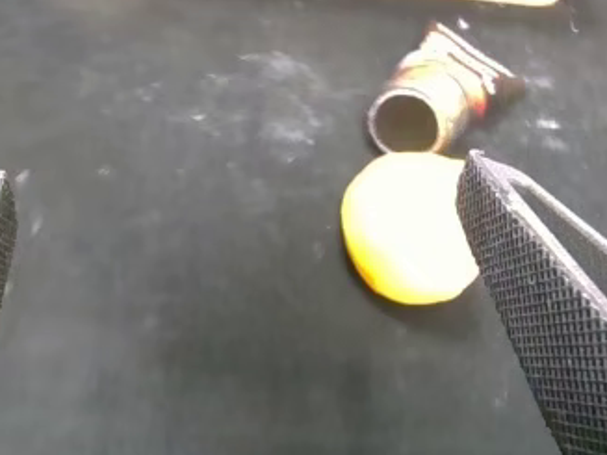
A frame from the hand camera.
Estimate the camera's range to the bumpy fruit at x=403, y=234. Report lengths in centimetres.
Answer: Approximately 28.5cm.
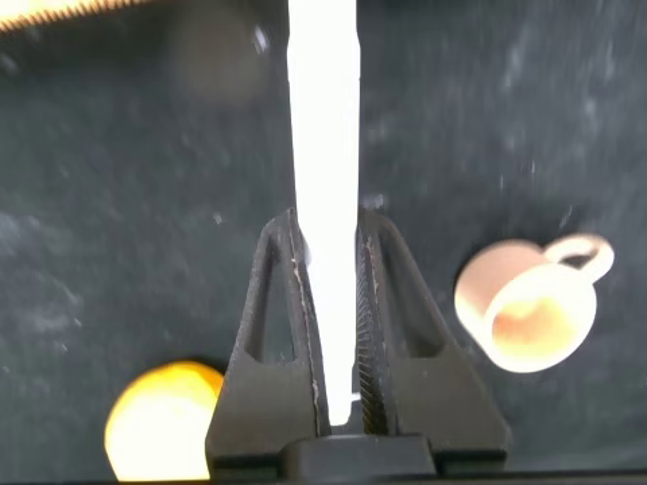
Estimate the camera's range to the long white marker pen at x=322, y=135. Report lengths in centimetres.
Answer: Approximately 9.4cm.
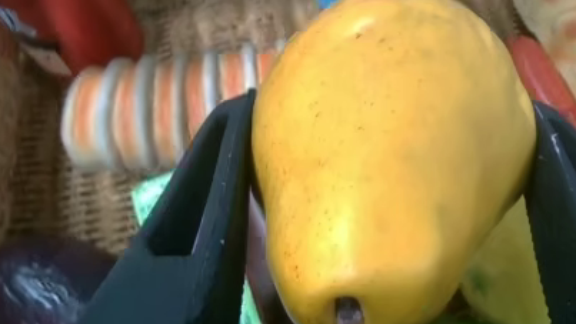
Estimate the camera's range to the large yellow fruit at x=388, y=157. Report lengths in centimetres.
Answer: Approximately 8.3cm.
